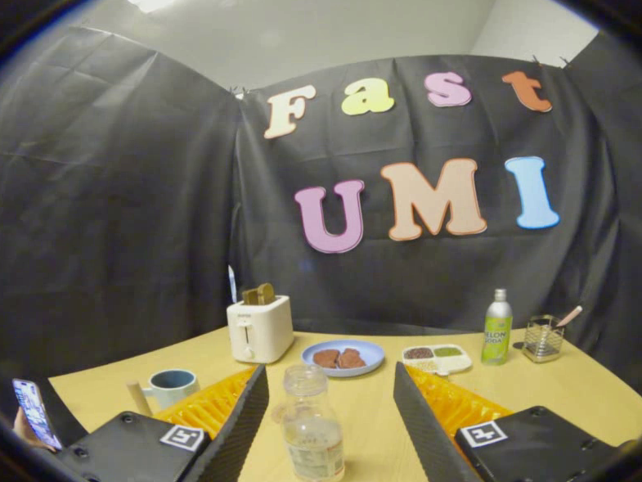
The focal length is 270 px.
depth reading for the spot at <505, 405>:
28.8 centimeters
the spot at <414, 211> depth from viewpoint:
93.1 centimeters
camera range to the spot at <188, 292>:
103.6 centimeters
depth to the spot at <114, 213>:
78.6 centimeters
